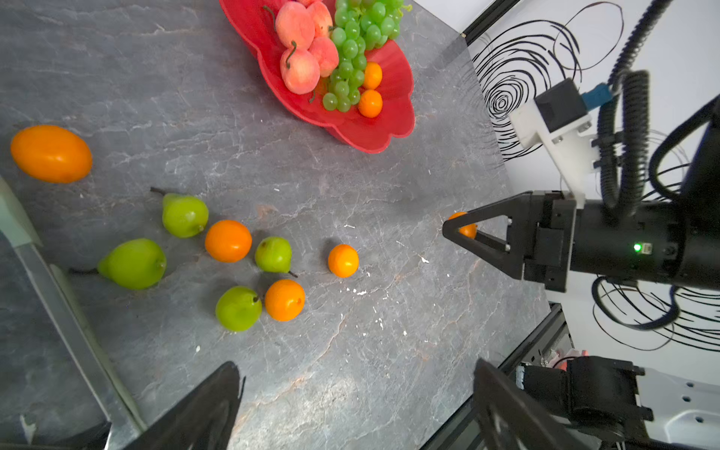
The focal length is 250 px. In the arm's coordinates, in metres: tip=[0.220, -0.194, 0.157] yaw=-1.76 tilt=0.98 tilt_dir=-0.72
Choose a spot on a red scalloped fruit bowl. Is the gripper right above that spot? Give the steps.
Red scalloped fruit bowl: pixel (361, 132)
Where the gripper would land: (248, 344)
Error right in the picture ≈ 0.101 m
Error up in the picture ≈ 0.228 m
Picture right, in the arm's axes = (cos(yaw), sin(yaw)) = (cos(-1.76), sin(-1.76)) = (-0.188, -0.982)
Picture up, in the arm's axes = (-sin(yaw), cos(yaw)) = (0.982, -0.188)
Move = error right × picture right + error up × picture up = 0.101 × (-0.188, -0.982) + 0.228 × (0.982, -0.188) = (0.205, -0.142) m
Target = tip + move = (0.220, -0.194) + (0.205, -0.142) = (0.425, -0.336) m
Length of the move = √(0.205² + (-0.142)²) = 0.249 m
Lined up (within 0.02 m)? 0.249 ≥ 0.02, so no
